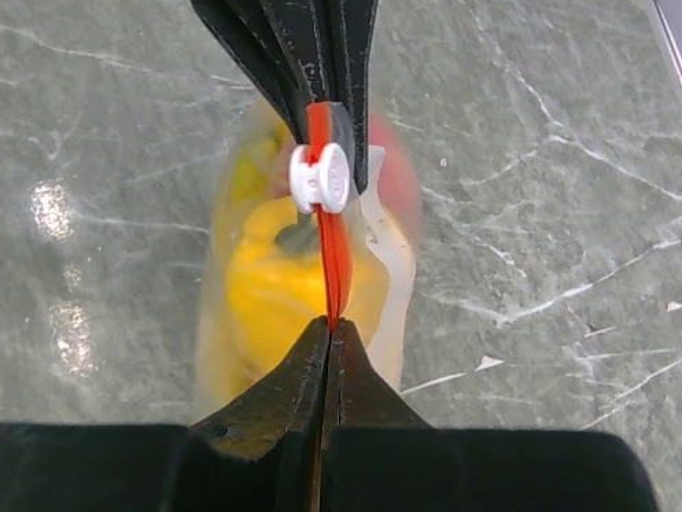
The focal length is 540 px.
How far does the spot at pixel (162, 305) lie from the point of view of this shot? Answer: ~408 mm
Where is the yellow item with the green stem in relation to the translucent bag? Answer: Inside the bag
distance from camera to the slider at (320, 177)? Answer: ~119 mm
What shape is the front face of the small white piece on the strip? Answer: Round, like a disc
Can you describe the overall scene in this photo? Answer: Black gripper fingers are at a red-orange strip that carries a small white piece. Behind it is a translucent bag with brightly coloured contents, including something yellow with a green stem. The bag rests on a grey surface with white marble-like veins.
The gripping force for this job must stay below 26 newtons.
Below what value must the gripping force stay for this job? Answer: 26 newtons
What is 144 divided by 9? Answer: 16
